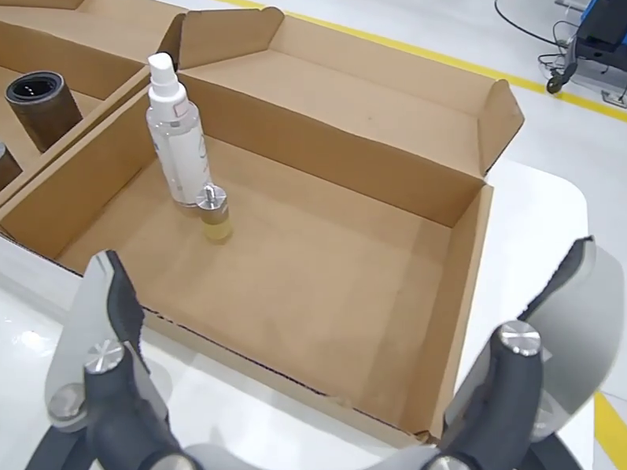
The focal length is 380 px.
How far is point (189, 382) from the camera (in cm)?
27.2
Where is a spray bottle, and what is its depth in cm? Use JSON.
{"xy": [177, 131], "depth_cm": 29.0}
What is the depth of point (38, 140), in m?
0.356
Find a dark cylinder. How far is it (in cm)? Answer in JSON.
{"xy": [39, 110], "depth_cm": 33.2}
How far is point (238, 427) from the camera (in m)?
0.258
